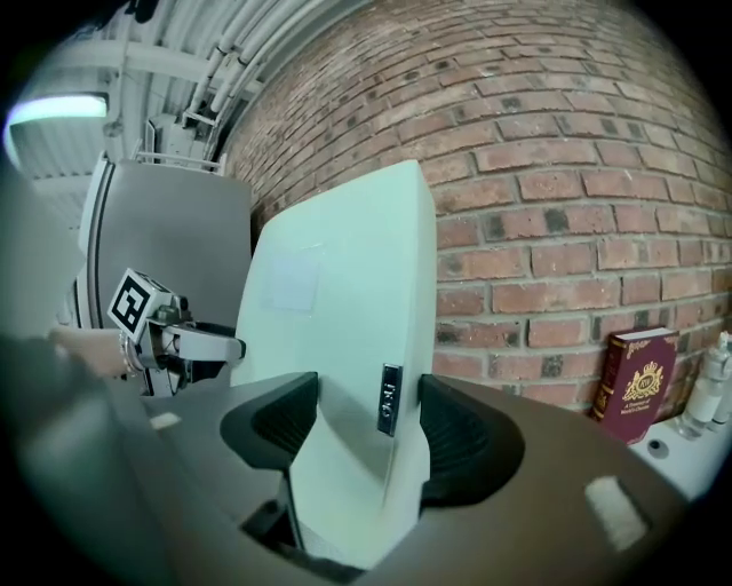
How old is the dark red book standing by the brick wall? Can't tell from the photo.
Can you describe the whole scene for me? A gripper with dark fingers is at a pale mint-coloured door or panel with a small dark badge, in front of a brick wall. On the left there is a large grey appliance-like cabinet and another gripper device with a black-and-white marker, held near someone's arm. A dark red book with gold decoration and a clear container stand on a white surface to the right, and pipes run along the ceiling.
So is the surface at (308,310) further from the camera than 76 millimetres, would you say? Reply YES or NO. YES
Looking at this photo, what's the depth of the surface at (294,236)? ~132 millimetres
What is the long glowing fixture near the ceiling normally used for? Lighting the room.
